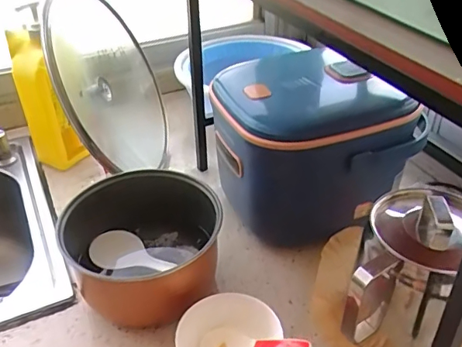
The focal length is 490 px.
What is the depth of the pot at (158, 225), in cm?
62.9
